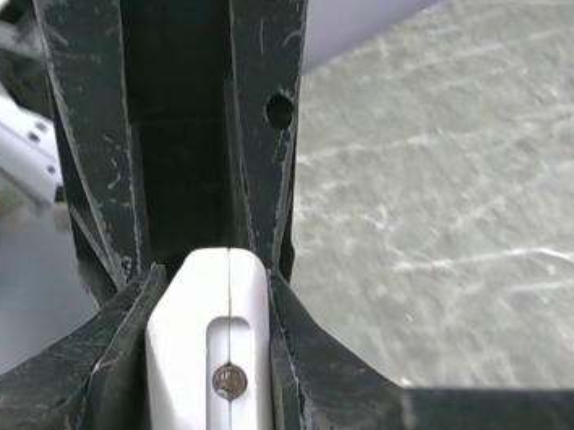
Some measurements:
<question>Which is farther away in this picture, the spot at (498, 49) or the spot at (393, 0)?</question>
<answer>From the camera's viewpoint, the farther of the spot at (498, 49) and the spot at (393, 0) is the spot at (393, 0).</answer>
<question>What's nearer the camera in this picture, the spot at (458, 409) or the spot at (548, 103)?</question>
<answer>For the spot at (458, 409) versus the spot at (548, 103), closer to the camera is the spot at (458, 409).</answer>
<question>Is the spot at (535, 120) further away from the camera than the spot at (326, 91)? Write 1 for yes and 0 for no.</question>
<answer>0</answer>
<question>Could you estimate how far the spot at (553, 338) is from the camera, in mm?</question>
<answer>From the viewpoint of this photo, the spot at (553, 338) is 405 millimetres away.</answer>
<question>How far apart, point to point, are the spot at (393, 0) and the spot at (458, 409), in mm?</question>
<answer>The spot at (393, 0) and the spot at (458, 409) are 731 millimetres apart.</answer>
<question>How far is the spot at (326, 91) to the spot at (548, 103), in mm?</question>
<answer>Taking depth into account, the spot at (326, 91) and the spot at (548, 103) are 232 millimetres apart.</answer>
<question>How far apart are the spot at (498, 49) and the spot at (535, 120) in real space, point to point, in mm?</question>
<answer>distance from the spot at (498, 49) to the spot at (535, 120) is roughly 104 millimetres</answer>
